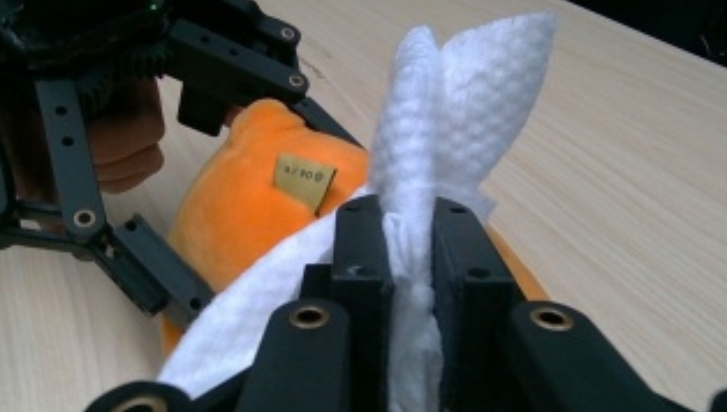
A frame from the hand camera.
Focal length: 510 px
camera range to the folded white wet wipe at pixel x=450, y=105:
12.1 cm
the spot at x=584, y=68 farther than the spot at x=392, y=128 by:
33.0 cm
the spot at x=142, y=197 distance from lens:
27.9 cm
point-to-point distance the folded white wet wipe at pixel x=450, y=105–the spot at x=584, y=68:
37.8 cm
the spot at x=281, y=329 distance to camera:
6.5 cm
